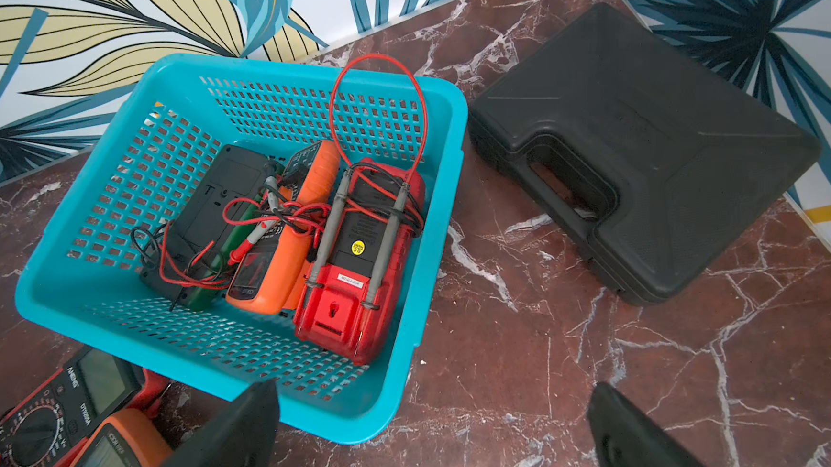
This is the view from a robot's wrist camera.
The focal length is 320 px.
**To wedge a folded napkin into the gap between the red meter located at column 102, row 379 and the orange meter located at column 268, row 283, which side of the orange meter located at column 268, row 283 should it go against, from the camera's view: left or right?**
left

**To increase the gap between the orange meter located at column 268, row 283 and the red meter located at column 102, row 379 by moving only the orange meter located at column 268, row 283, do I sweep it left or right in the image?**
right

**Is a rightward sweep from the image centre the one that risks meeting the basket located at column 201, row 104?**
no

